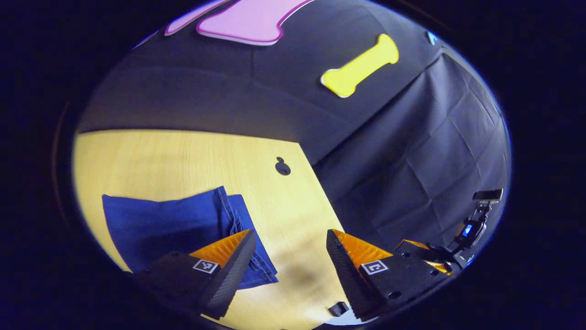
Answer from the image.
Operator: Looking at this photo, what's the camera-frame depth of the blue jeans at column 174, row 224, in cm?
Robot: The depth is 18.7 cm.
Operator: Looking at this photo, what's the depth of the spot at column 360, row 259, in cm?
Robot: The depth is 7.6 cm.
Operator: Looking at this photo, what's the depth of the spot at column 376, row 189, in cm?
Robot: The depth is 79.2 cm.
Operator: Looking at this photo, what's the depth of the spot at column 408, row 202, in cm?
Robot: The depth is 63.1 cm.
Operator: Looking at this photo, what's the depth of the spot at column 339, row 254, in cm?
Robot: The depth is 9.4 cm.
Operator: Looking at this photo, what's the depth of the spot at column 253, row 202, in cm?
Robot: The depth is 35.0 cm.
